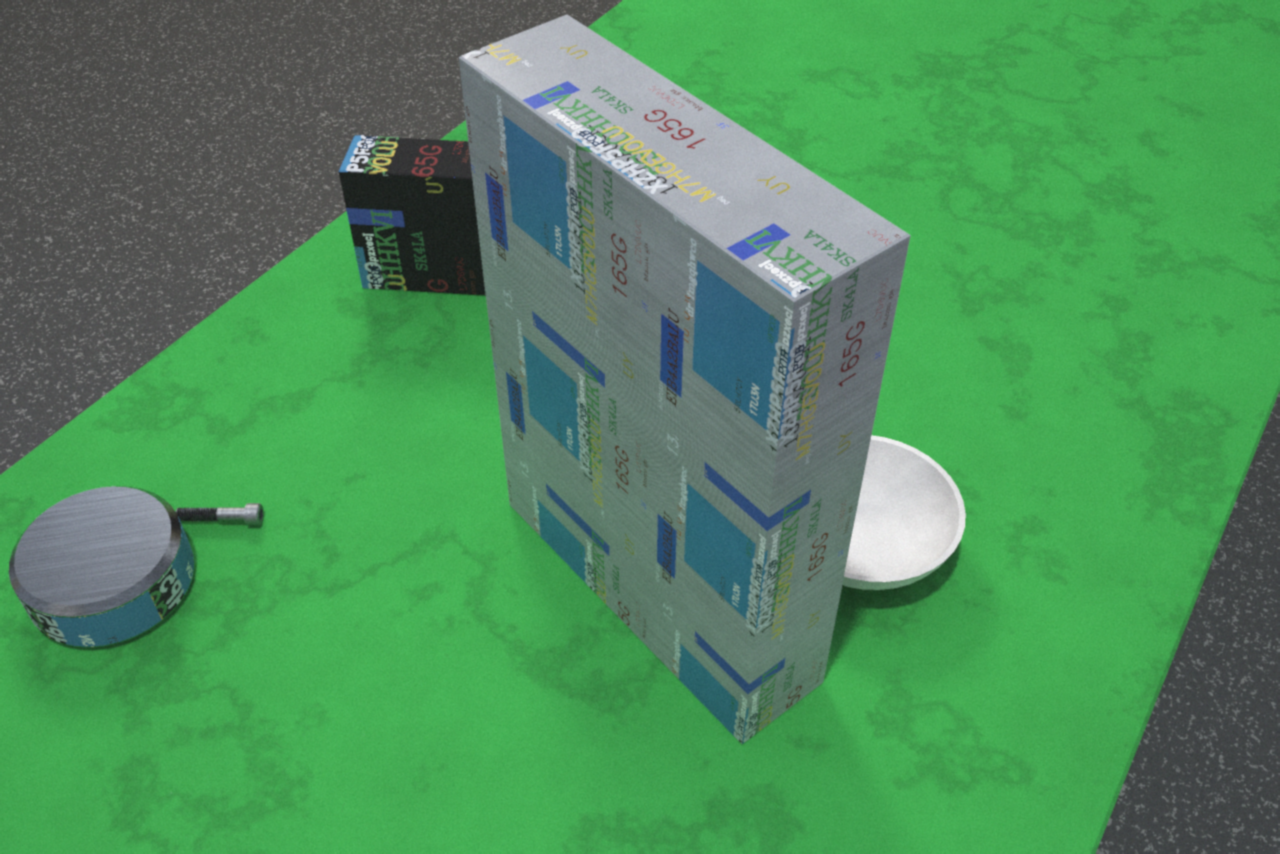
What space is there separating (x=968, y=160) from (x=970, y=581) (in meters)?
0.396

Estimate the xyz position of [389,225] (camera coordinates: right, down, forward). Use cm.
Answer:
(-15.9, -12.8, 79.7)

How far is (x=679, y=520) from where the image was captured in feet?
1.783

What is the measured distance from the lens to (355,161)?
77.6 cm

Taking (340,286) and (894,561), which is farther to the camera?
(340,286)

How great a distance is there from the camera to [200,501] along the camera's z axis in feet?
2.328

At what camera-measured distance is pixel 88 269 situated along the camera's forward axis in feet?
6.681

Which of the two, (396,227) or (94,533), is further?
(396,227)

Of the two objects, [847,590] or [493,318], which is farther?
[847,590]

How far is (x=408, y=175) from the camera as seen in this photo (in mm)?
768

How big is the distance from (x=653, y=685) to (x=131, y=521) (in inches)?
11.17

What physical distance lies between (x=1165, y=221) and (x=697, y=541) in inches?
20.87

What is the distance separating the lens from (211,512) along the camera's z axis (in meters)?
0.692

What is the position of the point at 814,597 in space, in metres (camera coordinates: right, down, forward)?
(0.077, 0.075, 0.556)

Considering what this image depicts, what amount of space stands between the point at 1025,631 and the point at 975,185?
0.393 m

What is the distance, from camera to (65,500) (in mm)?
664

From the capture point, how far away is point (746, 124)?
3.196 ft
